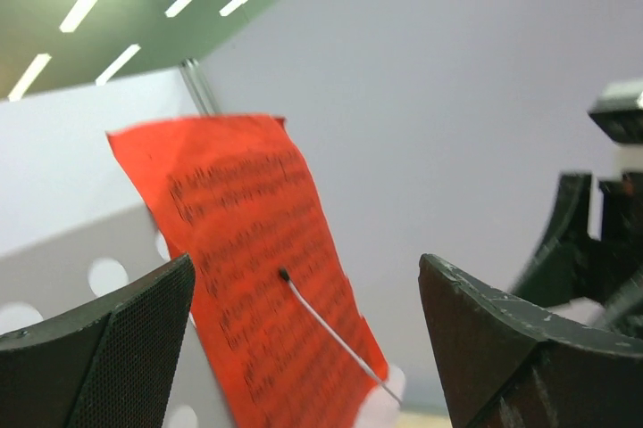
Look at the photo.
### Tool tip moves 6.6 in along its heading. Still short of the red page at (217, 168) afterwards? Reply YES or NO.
NO.

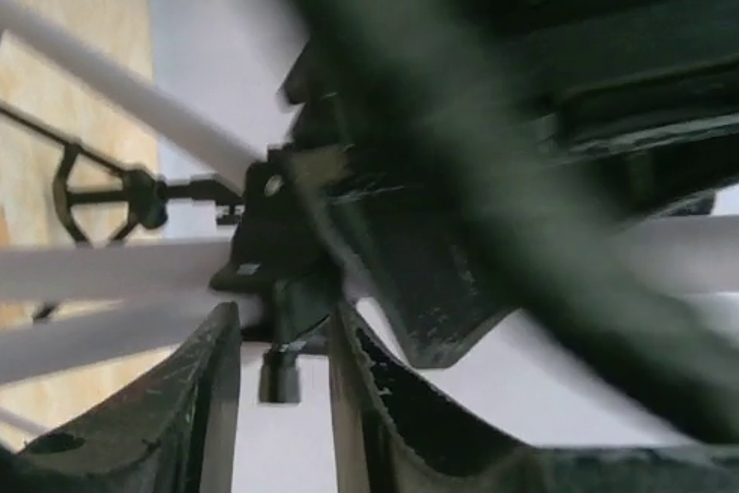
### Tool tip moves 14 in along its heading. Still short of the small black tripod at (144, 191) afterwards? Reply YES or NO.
NO.

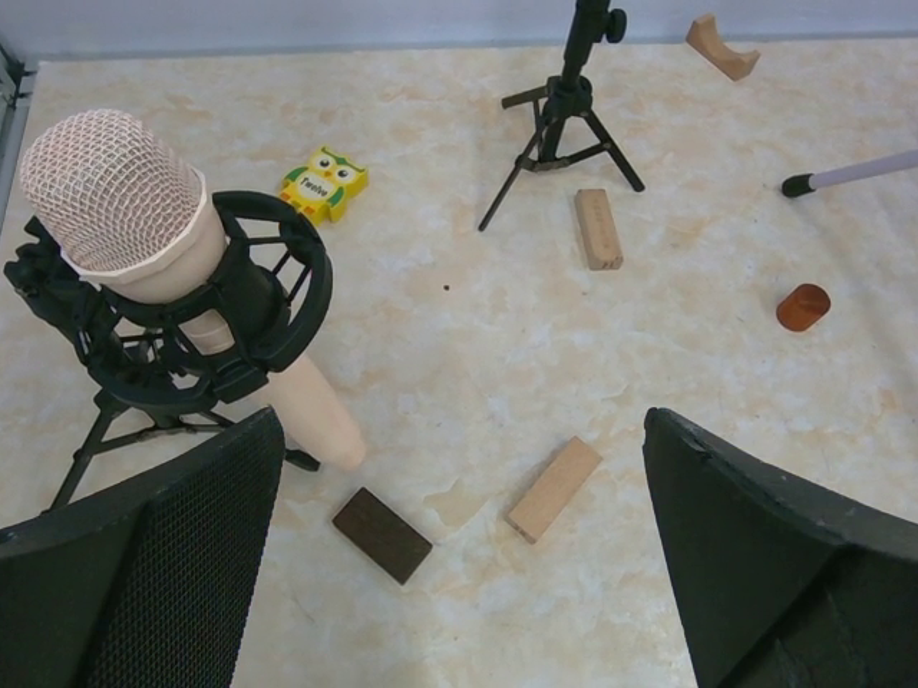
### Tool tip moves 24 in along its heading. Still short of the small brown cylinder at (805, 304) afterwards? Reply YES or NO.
NO.

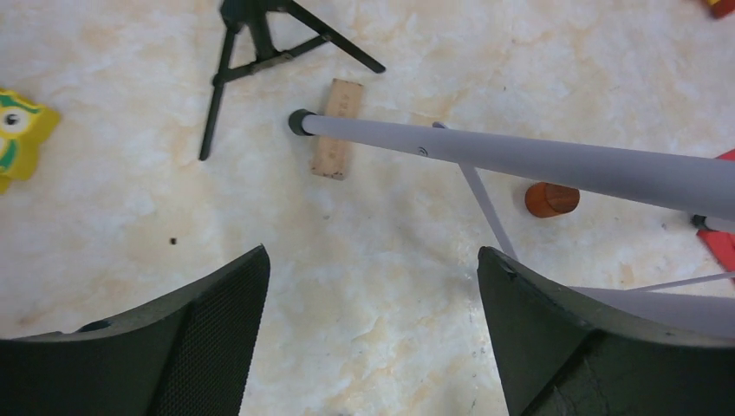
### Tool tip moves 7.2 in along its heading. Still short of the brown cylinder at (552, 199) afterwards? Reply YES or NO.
NO.

